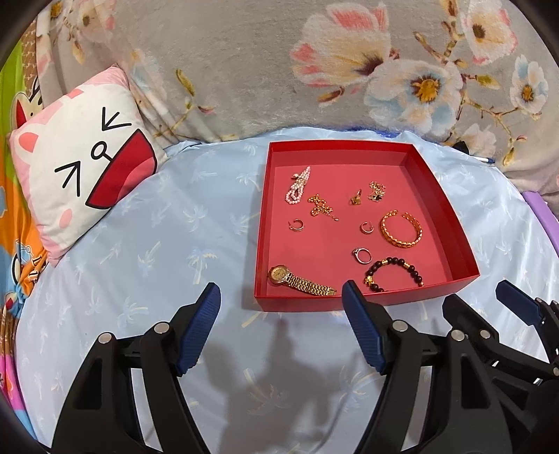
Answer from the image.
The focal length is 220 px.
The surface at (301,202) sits 12 inches from the camera.
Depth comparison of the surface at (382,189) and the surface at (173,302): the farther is the surface at (382,189).
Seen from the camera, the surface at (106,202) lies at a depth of 13 inches.
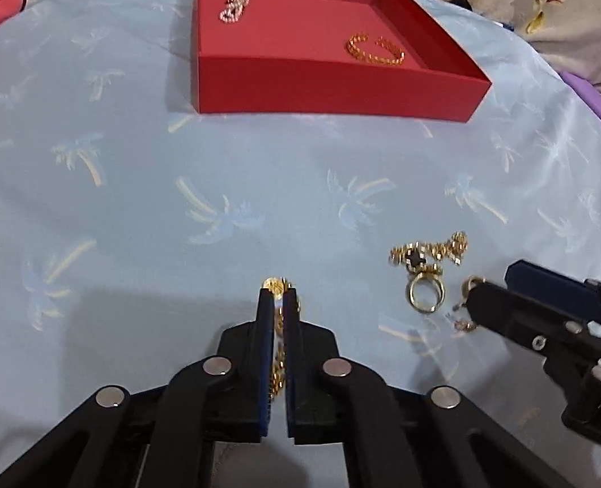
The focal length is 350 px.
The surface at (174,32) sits 11 inches from the camera.
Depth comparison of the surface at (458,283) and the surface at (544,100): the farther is the surface at (544,100).
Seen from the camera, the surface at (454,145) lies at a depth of 10 inches.
